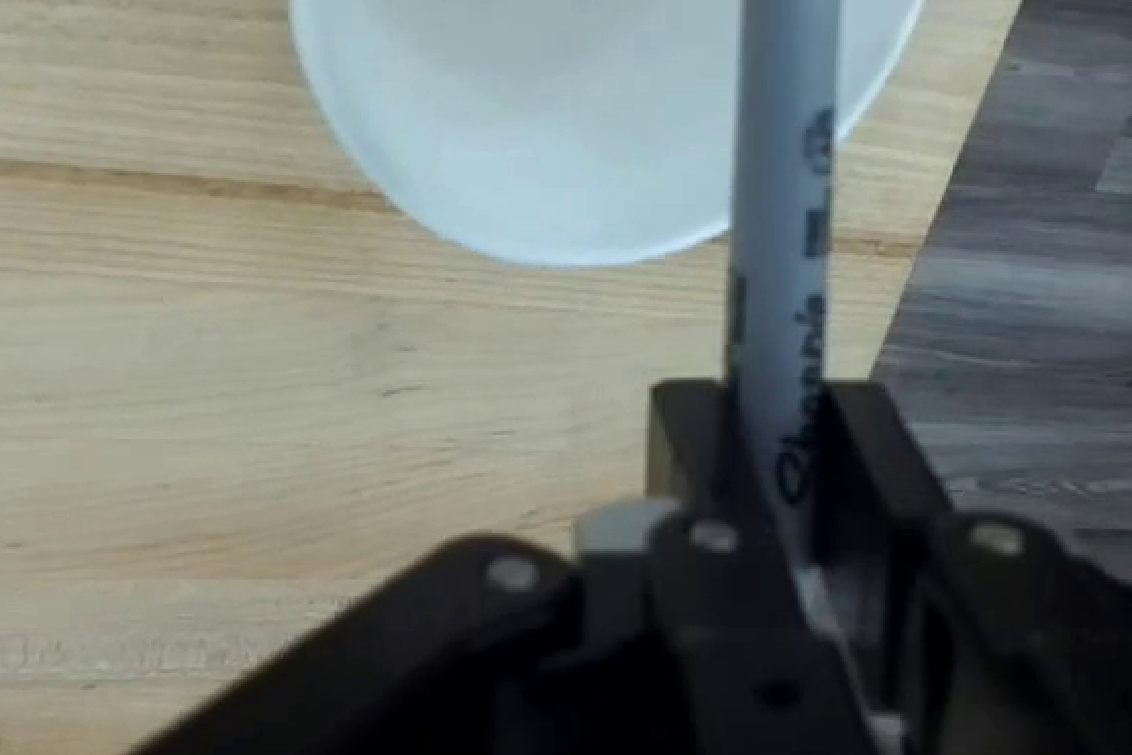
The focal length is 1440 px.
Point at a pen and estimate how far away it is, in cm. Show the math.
Location: (787, 75)
Edges: (732, 214), (828, 218)
Apparent size = sqrt((828 - 732)^2 + (218 - 214)^2) = 96 px
Actual size ≈ 1.0 cm
Distance from the camera = focal length * actual size / apparent size = 1440 * 1.0 / 96 = 15.0 cm
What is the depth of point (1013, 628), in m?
0.112
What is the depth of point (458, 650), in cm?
10.9
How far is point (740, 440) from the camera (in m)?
0.152
